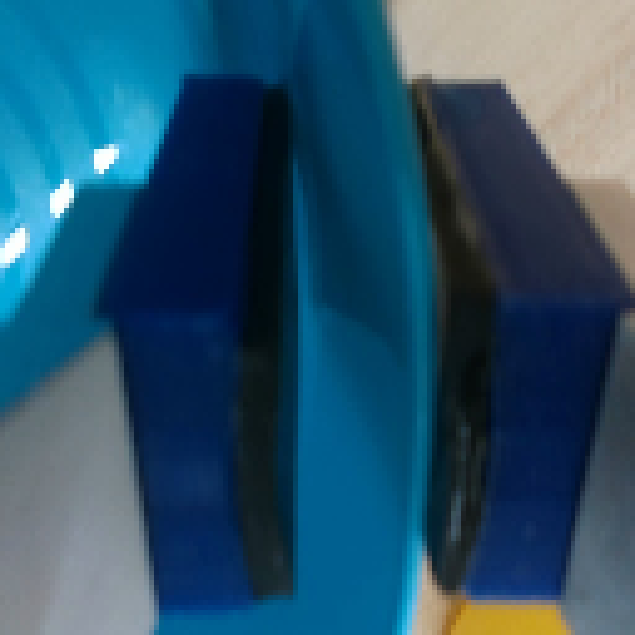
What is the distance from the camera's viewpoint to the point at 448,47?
10.1 centimetres

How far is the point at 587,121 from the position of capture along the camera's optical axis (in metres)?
0.11

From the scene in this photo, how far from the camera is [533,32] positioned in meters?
0.10

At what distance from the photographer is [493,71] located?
0.343 ft

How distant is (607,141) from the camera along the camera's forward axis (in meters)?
0.12

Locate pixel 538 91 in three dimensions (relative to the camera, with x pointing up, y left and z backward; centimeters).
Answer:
(2.9, -3.8, -10.8)

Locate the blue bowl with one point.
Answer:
(334, 300)

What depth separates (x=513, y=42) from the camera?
10.3cm

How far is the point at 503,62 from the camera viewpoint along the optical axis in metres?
0.10

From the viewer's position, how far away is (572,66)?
0.352 feet
